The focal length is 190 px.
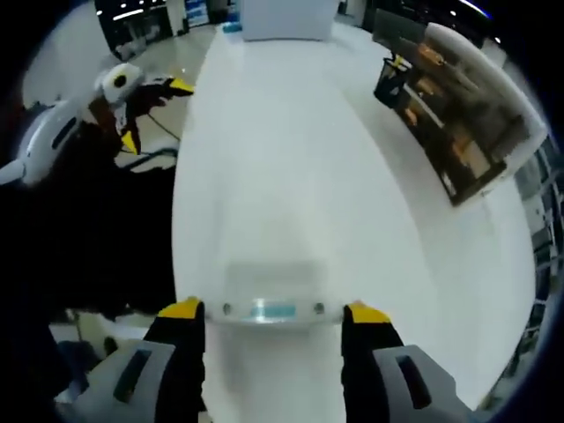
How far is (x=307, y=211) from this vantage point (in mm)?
205

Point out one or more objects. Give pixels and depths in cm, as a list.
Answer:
- dark holder (388, 81): 26.0 cm

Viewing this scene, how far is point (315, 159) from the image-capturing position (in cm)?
23.1

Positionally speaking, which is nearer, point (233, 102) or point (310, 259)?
point (310, 259)

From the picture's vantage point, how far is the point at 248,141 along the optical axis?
244mm

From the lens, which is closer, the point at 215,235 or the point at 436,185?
the point at 215,235

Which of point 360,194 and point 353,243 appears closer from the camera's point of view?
point 353,243

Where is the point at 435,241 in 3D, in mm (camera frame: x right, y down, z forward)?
(219, 33, 187)

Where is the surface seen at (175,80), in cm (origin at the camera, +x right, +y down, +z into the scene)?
(-16.0, -21.8, 20.2)

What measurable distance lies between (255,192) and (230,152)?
76mm

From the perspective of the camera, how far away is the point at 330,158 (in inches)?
9.15

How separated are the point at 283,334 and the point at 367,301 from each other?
0.094 m

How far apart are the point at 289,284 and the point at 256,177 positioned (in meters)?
0.128

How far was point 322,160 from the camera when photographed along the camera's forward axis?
0.231 meters

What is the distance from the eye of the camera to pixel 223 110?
27.6 cm

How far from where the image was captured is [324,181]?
0.219 meters

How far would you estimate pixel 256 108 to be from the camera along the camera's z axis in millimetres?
274

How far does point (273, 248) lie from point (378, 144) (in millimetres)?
226
